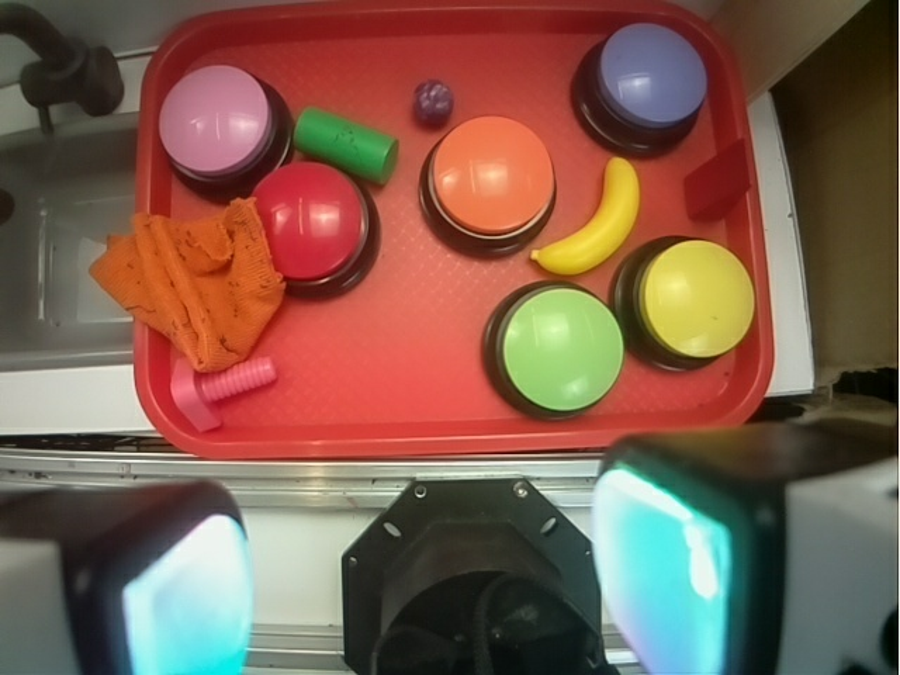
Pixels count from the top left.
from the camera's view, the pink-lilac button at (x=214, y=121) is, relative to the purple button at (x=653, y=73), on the left.
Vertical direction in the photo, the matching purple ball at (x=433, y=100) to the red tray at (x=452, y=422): down.
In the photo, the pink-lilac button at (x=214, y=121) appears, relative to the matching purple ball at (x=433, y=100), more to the left.
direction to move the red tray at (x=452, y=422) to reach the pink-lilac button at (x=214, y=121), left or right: left
